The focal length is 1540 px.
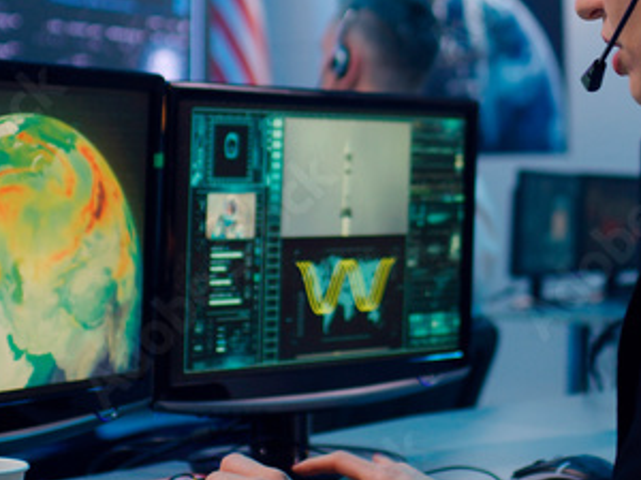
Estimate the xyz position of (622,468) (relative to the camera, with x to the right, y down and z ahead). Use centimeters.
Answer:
(20, 15, 100)

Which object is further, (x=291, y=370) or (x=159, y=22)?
(x=159, y=22)

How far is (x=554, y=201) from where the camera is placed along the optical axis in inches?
211

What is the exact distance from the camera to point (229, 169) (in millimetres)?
1889

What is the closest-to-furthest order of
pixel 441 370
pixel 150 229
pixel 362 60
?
pixel 150 229
pixel 441 370
pixel 362 60

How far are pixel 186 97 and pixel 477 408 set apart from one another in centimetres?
103

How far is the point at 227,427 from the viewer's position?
2.23m

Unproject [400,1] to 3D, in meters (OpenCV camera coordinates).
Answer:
(0.20, -0.60, 3.84)

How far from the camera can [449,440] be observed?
90.4 inches

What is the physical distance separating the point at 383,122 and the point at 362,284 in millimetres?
219

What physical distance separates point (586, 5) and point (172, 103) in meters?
0.72

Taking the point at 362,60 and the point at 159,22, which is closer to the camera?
the point at 362,60

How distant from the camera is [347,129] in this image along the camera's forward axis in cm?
202

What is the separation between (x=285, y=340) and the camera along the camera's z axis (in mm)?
1975

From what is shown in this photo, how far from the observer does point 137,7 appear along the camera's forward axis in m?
5.57

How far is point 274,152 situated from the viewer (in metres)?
1.93

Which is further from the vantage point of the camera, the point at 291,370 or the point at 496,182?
the point at 496,182

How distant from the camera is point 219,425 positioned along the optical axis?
2262 millimetres

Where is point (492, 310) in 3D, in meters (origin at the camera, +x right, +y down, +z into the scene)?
(0.56, 0.23, 5.04)

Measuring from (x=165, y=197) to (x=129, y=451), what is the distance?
1.40 ft

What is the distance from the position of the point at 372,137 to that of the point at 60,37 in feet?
11.3

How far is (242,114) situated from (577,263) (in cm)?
362

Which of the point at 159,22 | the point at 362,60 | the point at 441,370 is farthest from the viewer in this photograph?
the point at 159,22
